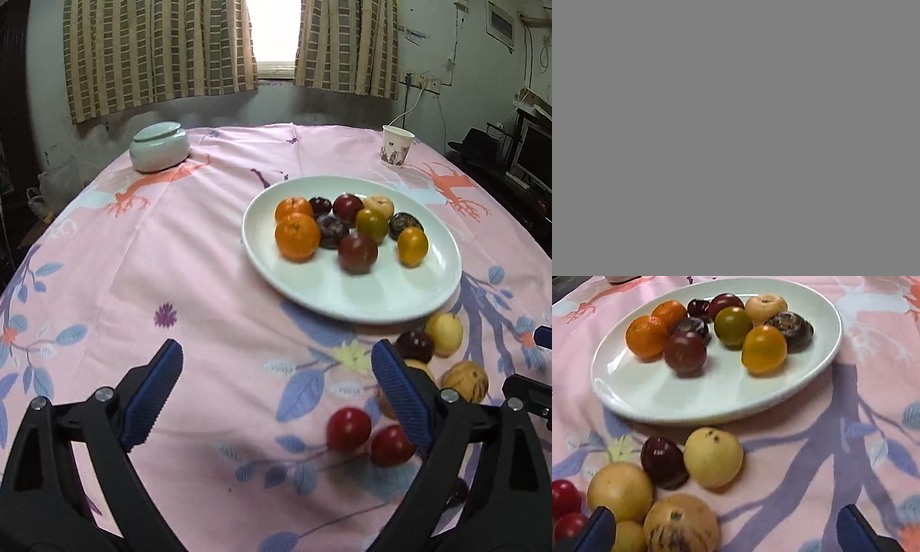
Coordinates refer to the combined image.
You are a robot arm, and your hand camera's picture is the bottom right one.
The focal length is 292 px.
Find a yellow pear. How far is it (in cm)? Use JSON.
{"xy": [713, 458], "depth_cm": 17.3}
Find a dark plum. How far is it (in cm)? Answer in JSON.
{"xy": [664, 463], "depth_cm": 19.0}
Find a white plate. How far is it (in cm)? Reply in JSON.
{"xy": [685, 399], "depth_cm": 25.1}
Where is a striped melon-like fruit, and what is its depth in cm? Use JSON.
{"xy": [682, 530], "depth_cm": 14.4}
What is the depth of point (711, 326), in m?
0.324
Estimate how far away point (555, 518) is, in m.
0.181
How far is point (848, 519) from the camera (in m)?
0.103
